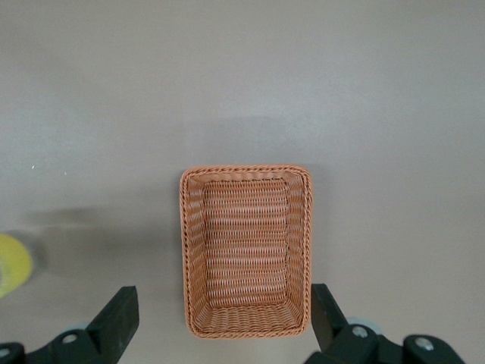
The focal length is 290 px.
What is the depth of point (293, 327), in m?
0.575
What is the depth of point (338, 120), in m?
0.579
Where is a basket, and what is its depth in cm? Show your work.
Pixel: (189, 250)
Edge pixels: (245, 166), (249, 337)
Size in the image = √((249 - 245)² + (337 - 166)²) = 171 px
Actual size ≈ 33.0 cm
Depth = focal length × actual size / size in the image = 290 × 33.0 / 171 = 56.0 cm
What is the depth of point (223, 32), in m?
0.557
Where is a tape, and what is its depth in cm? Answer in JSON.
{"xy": [11, 265], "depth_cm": 55.2}
